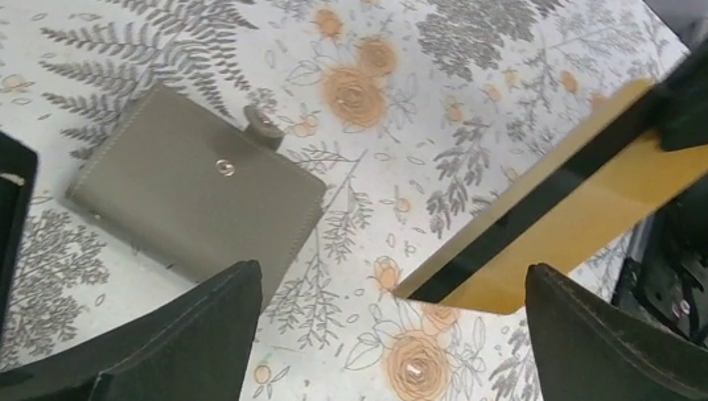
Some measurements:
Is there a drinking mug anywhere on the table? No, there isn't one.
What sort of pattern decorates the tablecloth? Flowers and leafy sprigs
Tell me how far into the scene the card holder located at (x=196, y=185) sits, measured from the camera. Answer in a sentence. The camera depth at the card holder located at (x=196, y=185) is 28.5 cm.
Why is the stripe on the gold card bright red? It isn't red; the stripe is black.
